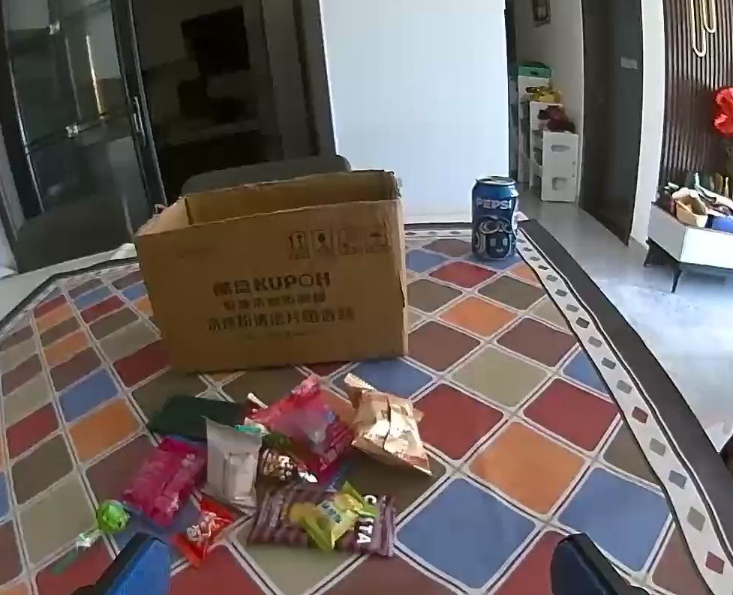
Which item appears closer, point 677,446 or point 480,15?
point 677,446

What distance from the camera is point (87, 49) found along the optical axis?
146.3 centimetres

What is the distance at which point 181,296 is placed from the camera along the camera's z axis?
39.0 centimetres

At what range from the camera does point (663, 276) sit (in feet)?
7.47

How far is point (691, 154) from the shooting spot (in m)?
2.10

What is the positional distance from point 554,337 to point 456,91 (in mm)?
1269

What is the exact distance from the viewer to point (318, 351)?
16.50 inches

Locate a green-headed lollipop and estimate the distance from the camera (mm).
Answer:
[112, 516], 256 mm

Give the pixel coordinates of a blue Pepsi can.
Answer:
[494, 219]

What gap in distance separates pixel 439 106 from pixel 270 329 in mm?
1323

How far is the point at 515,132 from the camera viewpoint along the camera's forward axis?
384.6 cm

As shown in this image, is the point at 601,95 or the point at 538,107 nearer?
the point at 601,95

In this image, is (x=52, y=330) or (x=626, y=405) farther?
(x=52, y=330)

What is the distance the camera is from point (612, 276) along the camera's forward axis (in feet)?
7.50

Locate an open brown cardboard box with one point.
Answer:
(278,288)

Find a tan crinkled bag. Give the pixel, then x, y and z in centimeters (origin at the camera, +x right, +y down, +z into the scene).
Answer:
(389, 432), at (1.5, 8.6, 28.8)

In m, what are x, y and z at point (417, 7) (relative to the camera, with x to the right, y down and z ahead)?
(0.167, -0.991, 1.326)

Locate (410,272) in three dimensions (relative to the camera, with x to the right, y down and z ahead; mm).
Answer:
(58, -34, 608)

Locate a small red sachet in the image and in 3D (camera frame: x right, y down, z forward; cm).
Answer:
(205, 533), at (-10.5, 14.6, 25.4)

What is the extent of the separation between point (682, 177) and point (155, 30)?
12.582 ft

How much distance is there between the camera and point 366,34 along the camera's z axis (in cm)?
137.3

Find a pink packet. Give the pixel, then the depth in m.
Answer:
[165,482], 0.290 m

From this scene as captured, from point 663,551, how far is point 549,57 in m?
4.36
